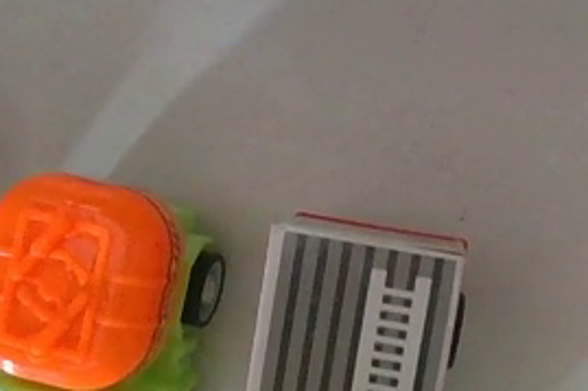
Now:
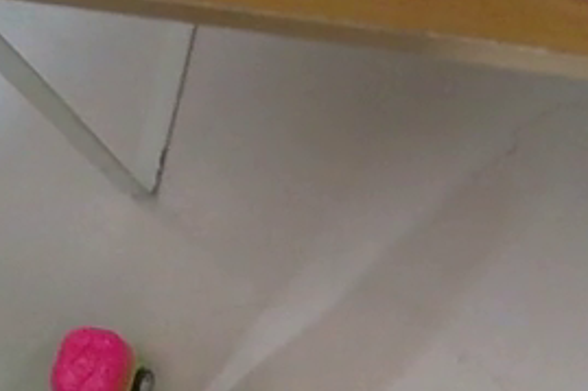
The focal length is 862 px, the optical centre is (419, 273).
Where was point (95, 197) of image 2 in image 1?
out of view
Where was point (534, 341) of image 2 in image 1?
out of view
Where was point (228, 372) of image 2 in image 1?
[117, 111]
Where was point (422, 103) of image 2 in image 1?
out of view
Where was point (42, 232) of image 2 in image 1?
out of view
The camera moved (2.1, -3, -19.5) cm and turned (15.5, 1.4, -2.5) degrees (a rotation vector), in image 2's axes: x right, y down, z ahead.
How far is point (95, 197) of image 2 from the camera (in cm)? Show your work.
In image 1: out of view, so can't triangulate
Depth ≈ 36.2 cm
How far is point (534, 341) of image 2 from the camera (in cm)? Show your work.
In image 1: out of view, so can't triangulate
Depth ≈ 34.6 cm
